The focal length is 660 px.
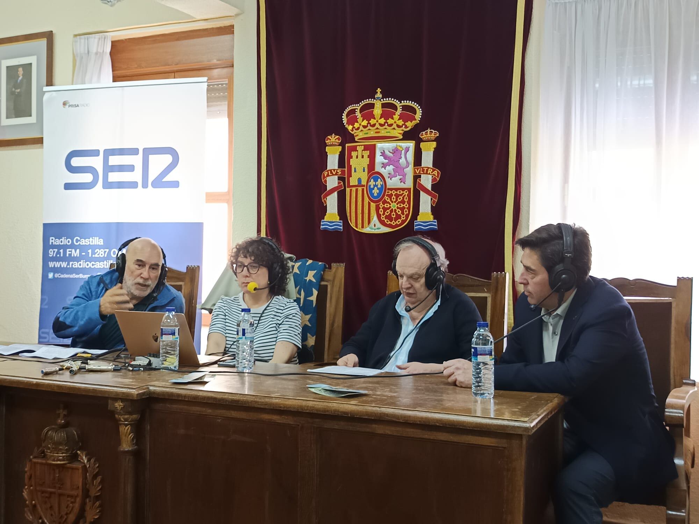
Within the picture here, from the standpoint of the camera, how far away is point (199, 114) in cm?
375

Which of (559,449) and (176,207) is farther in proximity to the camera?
(176,207)

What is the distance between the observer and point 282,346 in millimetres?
2613

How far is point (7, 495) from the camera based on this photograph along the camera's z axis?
2148mm

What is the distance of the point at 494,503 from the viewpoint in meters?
1.49

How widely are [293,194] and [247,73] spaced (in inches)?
30.6

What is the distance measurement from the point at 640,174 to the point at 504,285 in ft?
2.89

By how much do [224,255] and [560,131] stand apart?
2.13m

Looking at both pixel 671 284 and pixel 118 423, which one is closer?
pixel 118 423

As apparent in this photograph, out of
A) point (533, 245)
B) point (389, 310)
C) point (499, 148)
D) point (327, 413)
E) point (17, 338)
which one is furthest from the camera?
point (17, 338)

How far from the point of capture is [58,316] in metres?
2.71

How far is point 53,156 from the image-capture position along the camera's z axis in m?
4.07

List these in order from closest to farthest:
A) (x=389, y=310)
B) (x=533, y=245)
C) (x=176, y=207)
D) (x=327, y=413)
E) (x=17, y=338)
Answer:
1. (x=327, y=413)
2. (x=533, y=245)
3. (x=389, y=310)
4. (x=176, y=207)
5. (x=17, y=338)

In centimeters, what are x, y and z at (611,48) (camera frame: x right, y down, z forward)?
(120, -98, 299)

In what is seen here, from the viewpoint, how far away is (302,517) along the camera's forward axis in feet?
5.60

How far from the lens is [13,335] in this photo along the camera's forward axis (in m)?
4.49

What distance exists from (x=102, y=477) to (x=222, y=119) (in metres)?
2.64

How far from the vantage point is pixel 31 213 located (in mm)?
4441

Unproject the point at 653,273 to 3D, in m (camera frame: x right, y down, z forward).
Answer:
(1.35, 0.05, 2.91)

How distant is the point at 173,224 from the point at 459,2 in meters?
1.97

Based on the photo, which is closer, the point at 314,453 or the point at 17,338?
the point at 314,453

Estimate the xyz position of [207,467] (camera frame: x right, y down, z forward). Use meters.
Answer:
(-0.40, 0.58, 1.84)

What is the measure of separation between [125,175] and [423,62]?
1.90m
